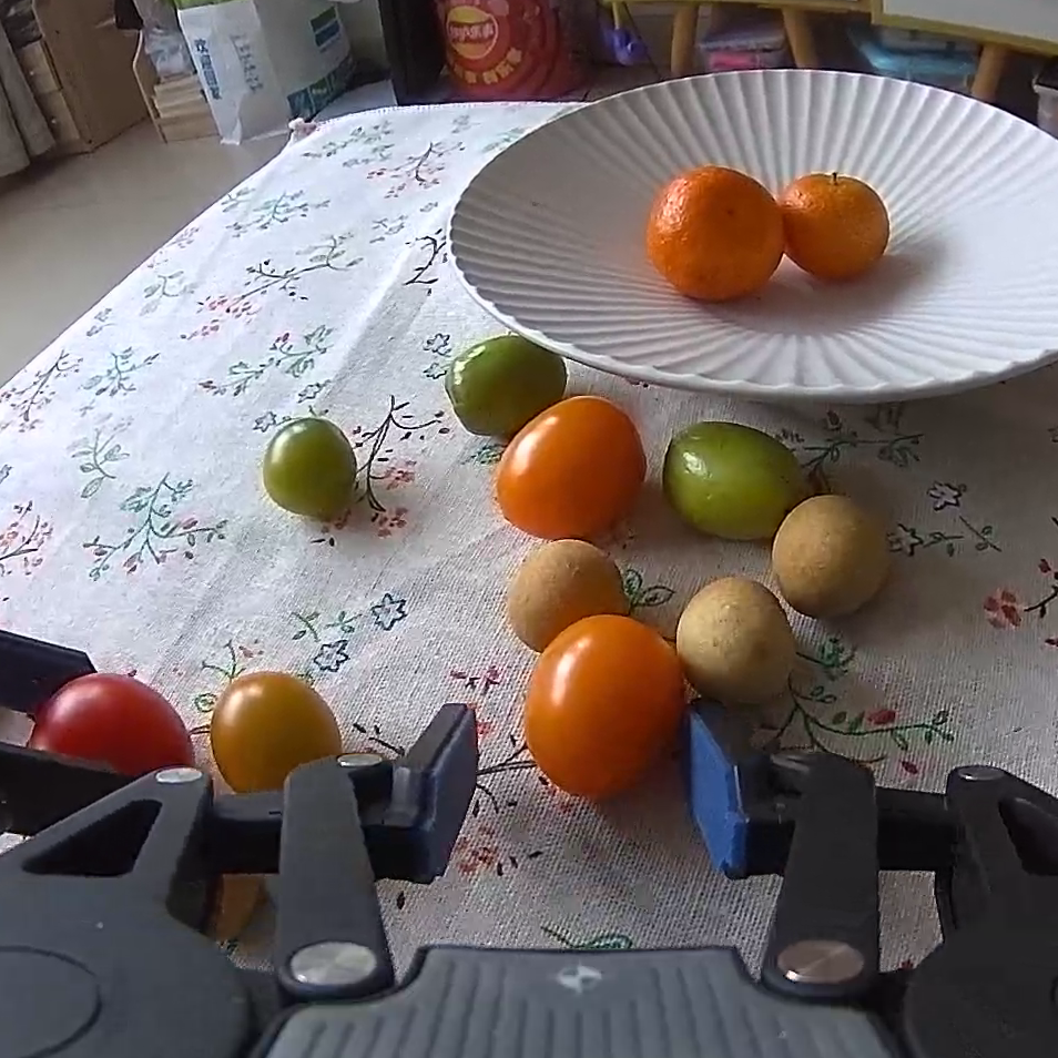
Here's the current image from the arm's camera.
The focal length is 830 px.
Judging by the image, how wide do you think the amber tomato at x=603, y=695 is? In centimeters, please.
approximately 3.3 cm
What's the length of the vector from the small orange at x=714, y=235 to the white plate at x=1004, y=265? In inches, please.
approximately 3.5 in
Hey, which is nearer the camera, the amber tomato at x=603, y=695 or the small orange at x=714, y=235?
the amber tomato
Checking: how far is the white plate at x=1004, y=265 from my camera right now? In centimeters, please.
approximately 21.3 cm
